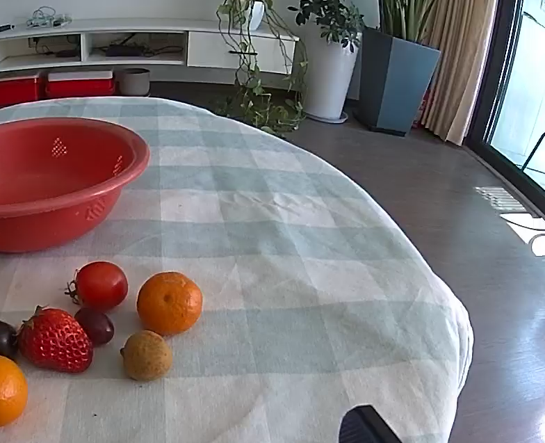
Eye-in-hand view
Of the orange at x=168, y=302 and the big strawberry at x=55, y=339, the more distant from the viewpoint is the orange.
distance from the big strawberry at x=55, y=339 to the orange at x=168, y=302 is roughly 0.067 m
Between the dark grape at x=95, y=325 and point x=507, y=237, the greater distance from the camera belongs to point x=507, y=237.
The range from the camera to the brown longan at x=147, y=354 is 0.201 m.
Comparing point x=333, y=197 with point x=212, y=77, the nearer to the camera is point x=333, y=197.
The distance from the camera to point x=244, y=279 is 0.297 m.
